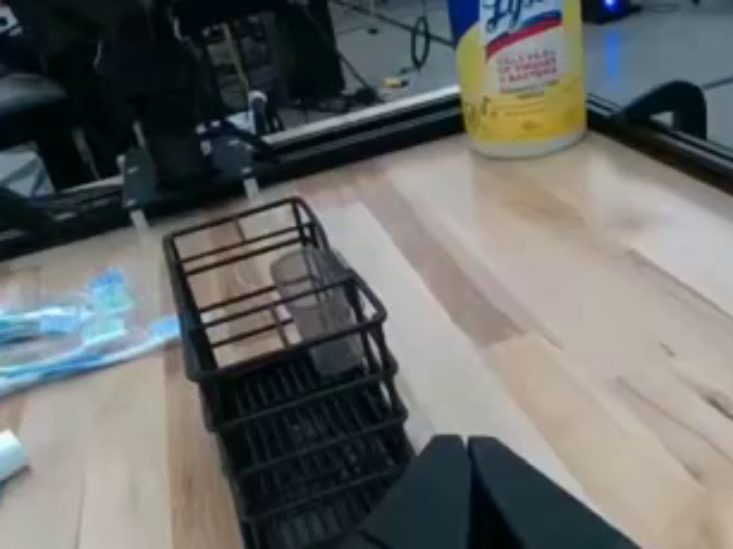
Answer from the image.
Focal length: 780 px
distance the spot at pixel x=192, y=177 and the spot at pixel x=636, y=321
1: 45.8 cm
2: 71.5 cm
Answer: 1
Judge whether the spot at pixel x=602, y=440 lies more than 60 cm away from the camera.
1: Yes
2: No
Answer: 2
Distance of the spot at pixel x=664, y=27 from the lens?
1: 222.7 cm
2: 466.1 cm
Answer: 2
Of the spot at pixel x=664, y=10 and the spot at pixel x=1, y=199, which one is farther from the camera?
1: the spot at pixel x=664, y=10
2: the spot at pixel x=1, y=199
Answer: 1
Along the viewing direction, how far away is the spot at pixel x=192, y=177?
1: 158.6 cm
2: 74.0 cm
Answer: 2
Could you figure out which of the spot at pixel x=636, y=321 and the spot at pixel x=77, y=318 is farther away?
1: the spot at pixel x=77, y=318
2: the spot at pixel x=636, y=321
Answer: 1
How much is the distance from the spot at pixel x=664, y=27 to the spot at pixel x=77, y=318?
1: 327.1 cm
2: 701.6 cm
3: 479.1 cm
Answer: 3
